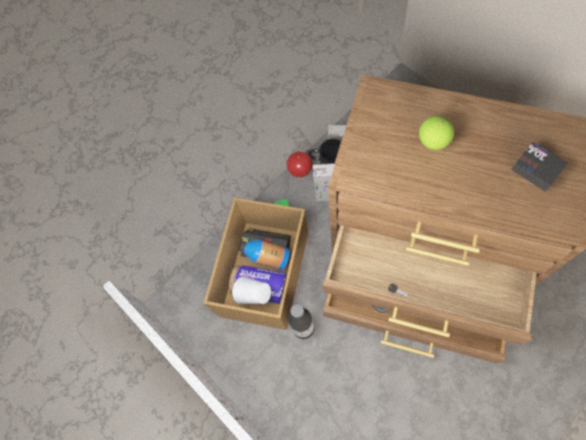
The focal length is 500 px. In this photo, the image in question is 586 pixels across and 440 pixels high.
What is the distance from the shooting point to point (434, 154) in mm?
1045

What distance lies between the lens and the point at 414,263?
1228mm

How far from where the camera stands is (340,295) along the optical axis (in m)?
1.203

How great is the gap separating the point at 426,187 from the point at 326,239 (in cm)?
51.5

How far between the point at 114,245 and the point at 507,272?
5.529 ft

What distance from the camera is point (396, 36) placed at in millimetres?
2560

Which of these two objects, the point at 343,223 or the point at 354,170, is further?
the point at 343,223

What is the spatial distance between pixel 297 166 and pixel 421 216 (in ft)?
1.890

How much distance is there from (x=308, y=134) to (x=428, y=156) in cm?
137.7

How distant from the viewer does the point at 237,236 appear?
145.2cm

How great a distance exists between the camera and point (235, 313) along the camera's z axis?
1.312 m

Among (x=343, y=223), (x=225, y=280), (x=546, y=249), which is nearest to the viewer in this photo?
(x=546, y=249)

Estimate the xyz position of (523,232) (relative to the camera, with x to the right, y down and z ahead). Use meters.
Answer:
(0.459, 0.025, 0.971)

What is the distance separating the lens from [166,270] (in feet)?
7.135

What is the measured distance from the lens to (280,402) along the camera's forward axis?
1.319m

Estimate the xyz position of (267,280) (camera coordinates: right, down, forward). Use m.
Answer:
(-0.070, 0.165, 1.357)

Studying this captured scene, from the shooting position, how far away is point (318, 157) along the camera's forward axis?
156.6 cm

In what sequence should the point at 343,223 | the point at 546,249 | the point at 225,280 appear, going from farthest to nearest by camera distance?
the point at 225,280
the point at 343,223
the point at 546,249

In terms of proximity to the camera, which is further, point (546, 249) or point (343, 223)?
point (343, 223)

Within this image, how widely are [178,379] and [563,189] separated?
5.193ft

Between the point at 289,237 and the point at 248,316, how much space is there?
255mm

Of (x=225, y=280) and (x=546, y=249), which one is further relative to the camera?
(x=225, y=280)

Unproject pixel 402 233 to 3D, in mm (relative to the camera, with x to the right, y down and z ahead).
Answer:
(250, 31, 1124)
